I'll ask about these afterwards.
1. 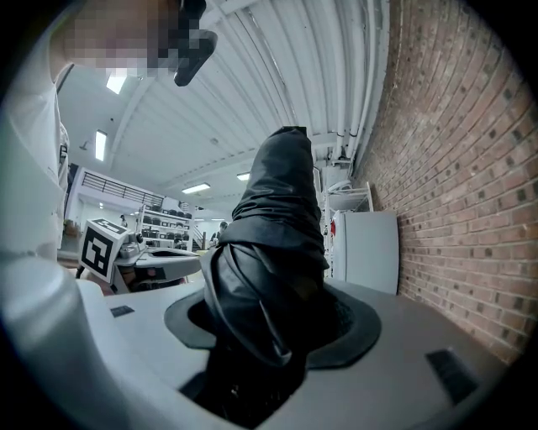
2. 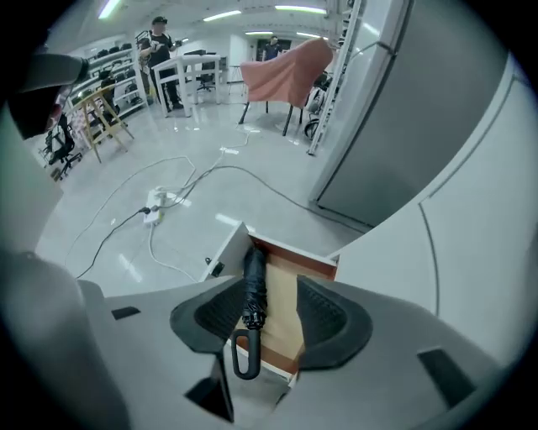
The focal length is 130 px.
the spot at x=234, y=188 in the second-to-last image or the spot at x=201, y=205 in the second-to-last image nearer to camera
spot at x=234, y=188 in the second-to-last image

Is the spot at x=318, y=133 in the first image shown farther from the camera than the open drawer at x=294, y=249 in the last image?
Yes.

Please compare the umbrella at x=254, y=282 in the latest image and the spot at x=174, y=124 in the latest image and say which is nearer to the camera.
umbrella at x=254, y=282 in the latest image

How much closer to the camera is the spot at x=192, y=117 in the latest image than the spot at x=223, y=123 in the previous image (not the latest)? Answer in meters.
0.40

